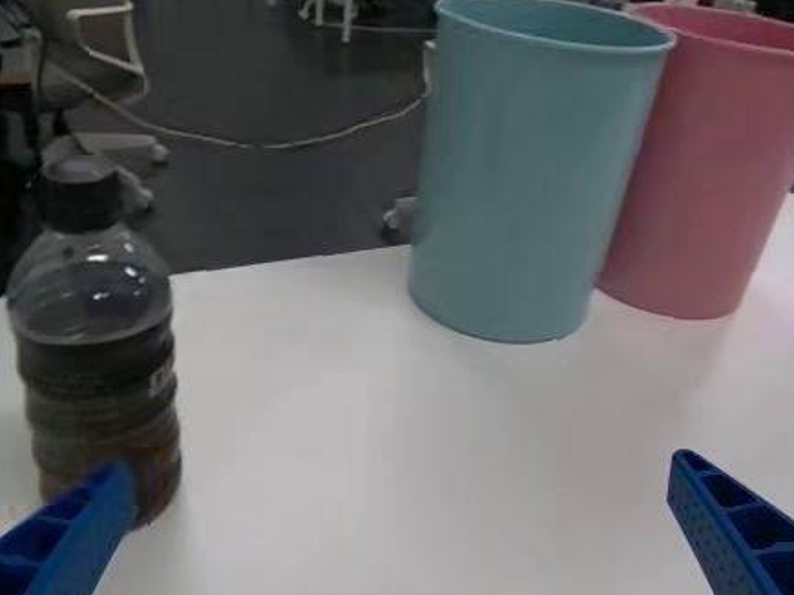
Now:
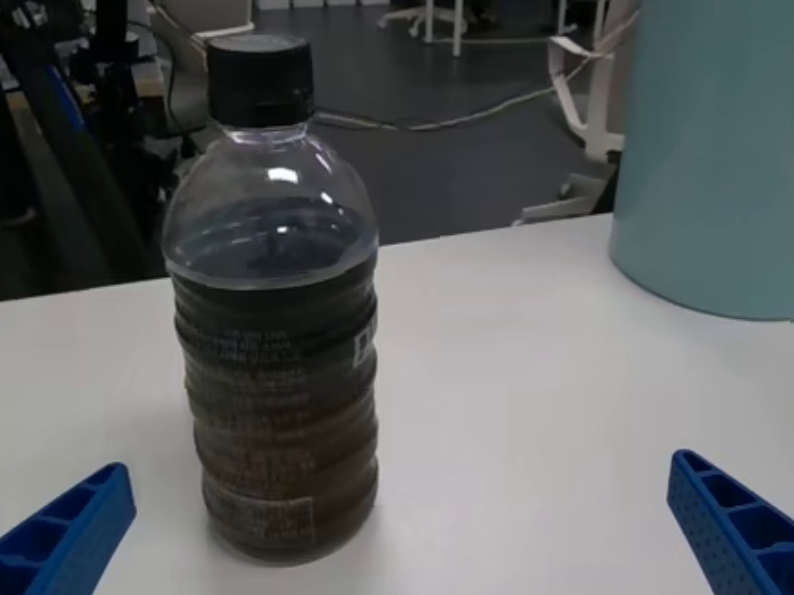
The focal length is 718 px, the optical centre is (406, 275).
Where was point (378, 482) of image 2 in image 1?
[181, 472]
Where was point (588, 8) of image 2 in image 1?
hidden
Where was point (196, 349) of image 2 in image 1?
[31, 384]
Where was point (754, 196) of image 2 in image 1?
[505, 248]
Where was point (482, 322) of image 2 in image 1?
[293, 340]
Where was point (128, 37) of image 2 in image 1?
out of view
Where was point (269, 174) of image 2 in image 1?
[88, 257]
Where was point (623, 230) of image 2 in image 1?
[417, 264]
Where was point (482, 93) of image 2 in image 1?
[368, 82]
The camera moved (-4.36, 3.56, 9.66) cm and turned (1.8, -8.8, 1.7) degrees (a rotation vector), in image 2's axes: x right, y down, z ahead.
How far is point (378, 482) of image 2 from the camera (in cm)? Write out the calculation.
Match in image 1: (181, 472)
Lens distortion: small
Corrected for the turn = (181, 472) rotated by (-1.8, 8.8, -1.7) degrees = (302, 494)
Shift in x = 302 − 378 = -76 px
Pixels from centre = 302 − 406 = -104 px
Depth = (focal length × move right − pixels from centre × move ahead) / shift = (718 × (-4.36) − (-104) × 9.66) / (-76) = (-3130.48 − (-1004.64)) / (-76) = -2125.84 / (-76) = 28.0 cm
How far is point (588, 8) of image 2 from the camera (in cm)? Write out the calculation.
Match in image 1: hidden, so can't triangulate
Depth by eye ≈ 585.2 cm
